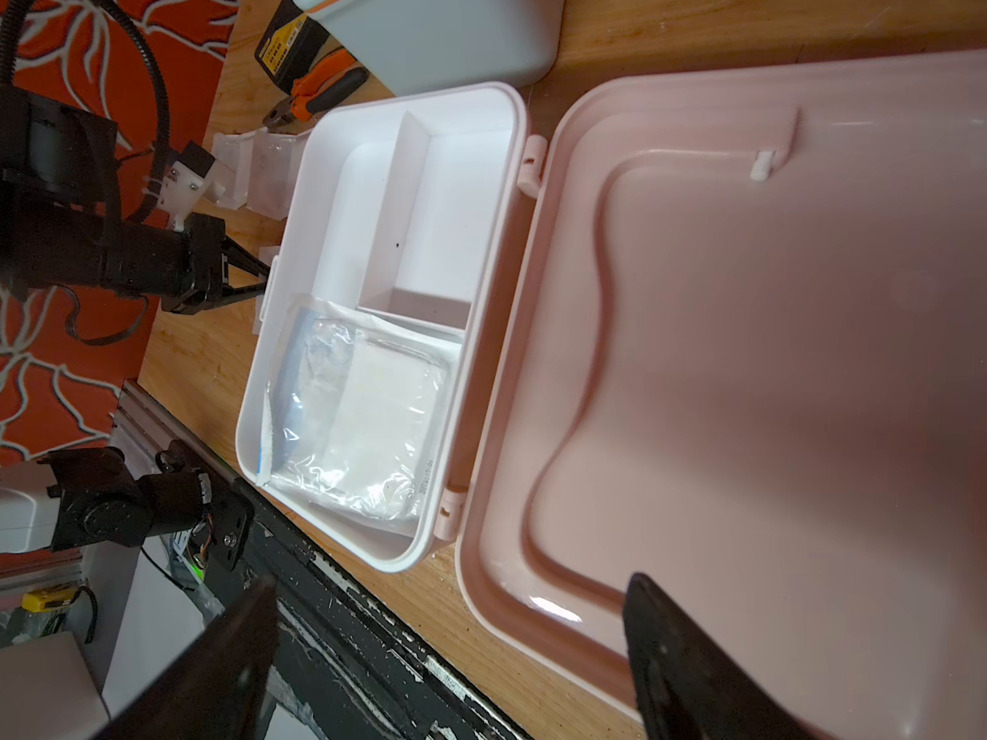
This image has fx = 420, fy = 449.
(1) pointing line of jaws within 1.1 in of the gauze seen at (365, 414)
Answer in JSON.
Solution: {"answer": false}
